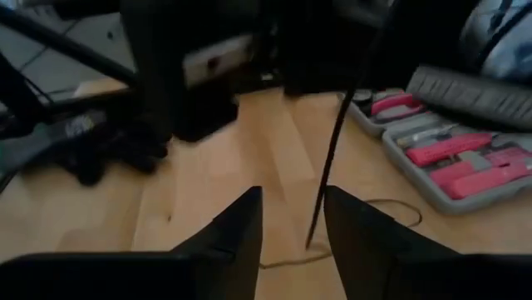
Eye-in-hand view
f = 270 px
Based on this wrist cam shot, is the tool case at (466, 165) left of where the TCP is now?
Answer:
nope
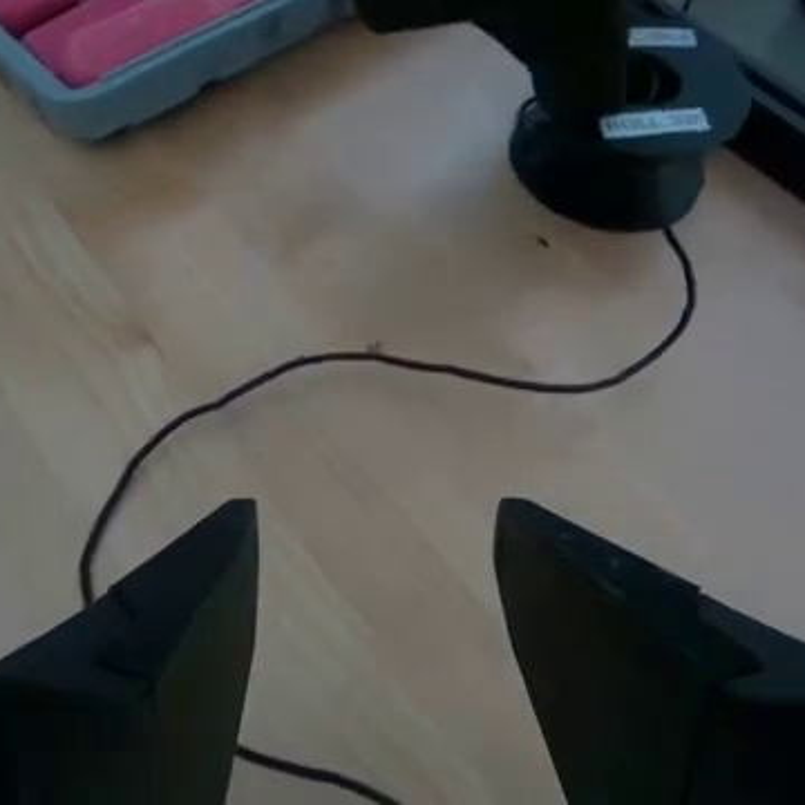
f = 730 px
Based on this wrist cam shot, is the small round black spool left of where the TCP is now?
Answer:
nope
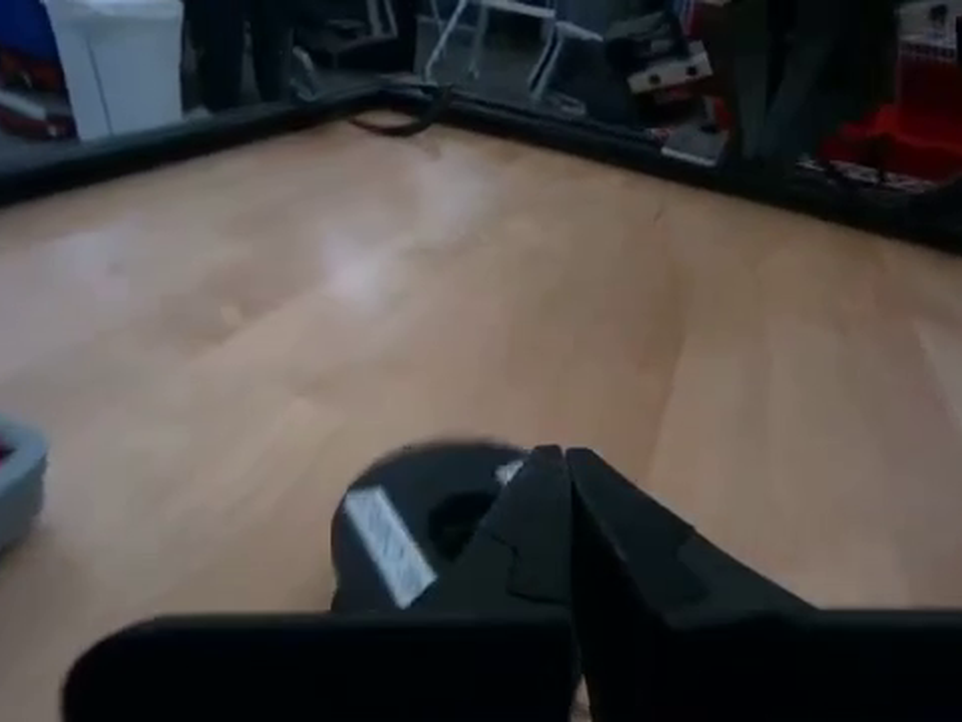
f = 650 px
Based on this wrist cam shot, is the small round black spool left of where the TCP is now?
Answer:
yep
